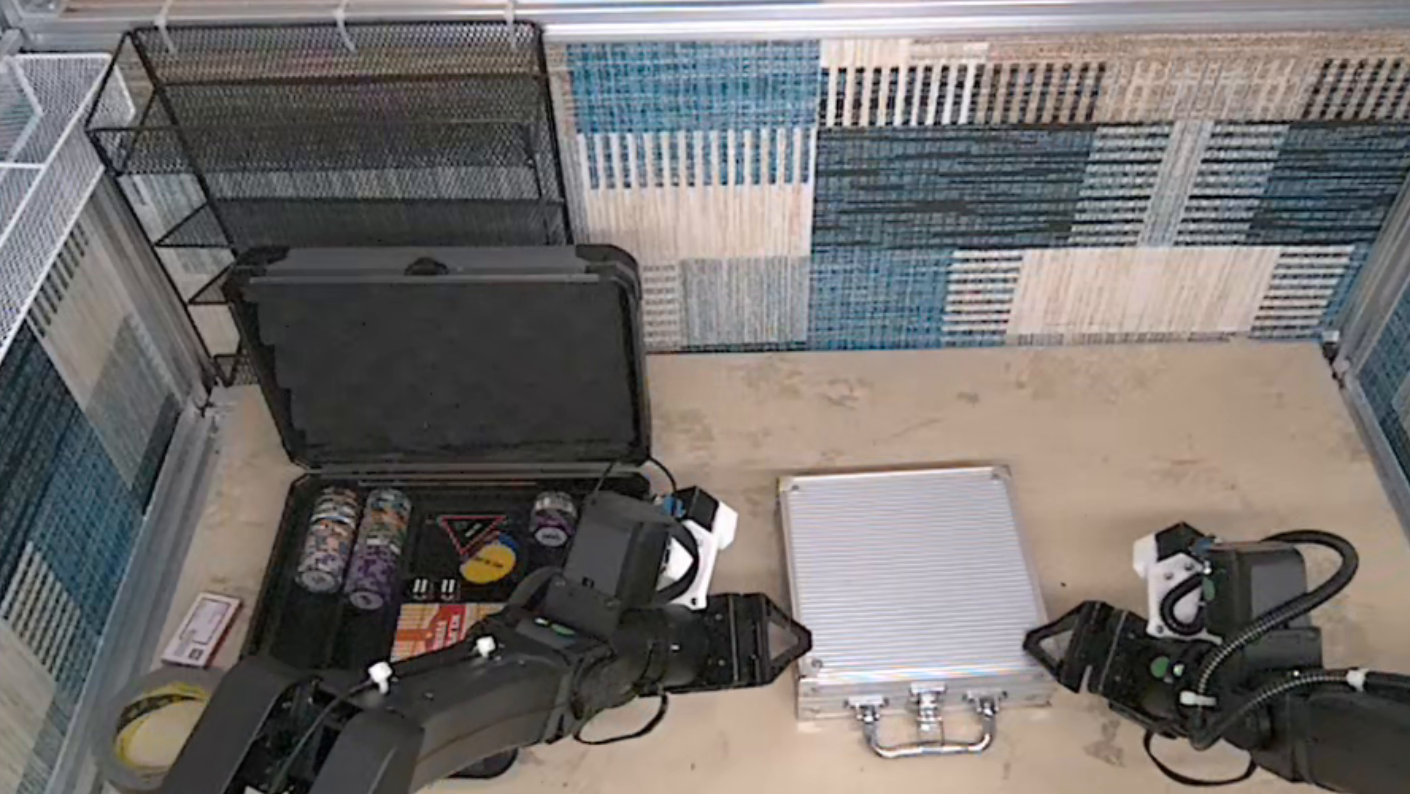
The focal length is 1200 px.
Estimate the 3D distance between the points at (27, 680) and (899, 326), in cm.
85.8
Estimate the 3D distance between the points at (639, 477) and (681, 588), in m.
0.255
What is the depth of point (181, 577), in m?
1.087
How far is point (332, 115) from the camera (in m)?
1.053
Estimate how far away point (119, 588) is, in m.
1.118
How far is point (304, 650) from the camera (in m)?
1.001
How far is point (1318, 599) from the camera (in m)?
0.758
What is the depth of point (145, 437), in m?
1.182
